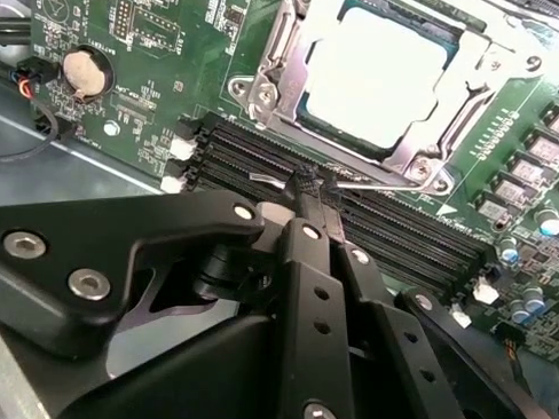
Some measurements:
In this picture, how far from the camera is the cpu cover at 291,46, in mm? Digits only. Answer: 172
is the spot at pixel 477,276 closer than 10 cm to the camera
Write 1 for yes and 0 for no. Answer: 0
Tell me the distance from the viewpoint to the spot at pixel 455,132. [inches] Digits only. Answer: 6.9
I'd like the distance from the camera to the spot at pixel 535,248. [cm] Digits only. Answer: 19.7
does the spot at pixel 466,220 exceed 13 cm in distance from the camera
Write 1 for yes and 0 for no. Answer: 1
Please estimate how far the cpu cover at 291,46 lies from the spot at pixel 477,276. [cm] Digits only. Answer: 12.6
